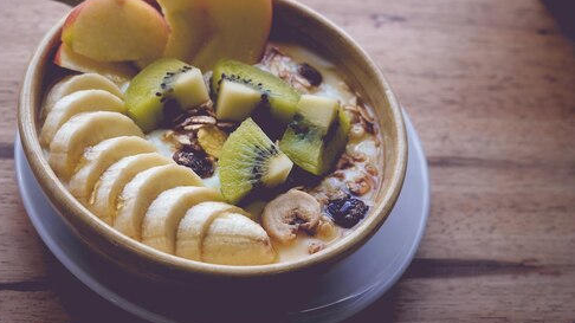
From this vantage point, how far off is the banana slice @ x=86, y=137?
46.4 cm or so.
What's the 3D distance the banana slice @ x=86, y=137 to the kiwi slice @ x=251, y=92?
Roughly 7.1 cm in a straight line.
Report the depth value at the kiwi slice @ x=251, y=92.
It's 48.9 cm away.
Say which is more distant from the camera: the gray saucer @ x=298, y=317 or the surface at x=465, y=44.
The surface at x=465, y=44, I'd say.
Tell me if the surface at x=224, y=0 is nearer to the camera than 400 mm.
No.
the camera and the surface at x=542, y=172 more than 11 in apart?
Yes.
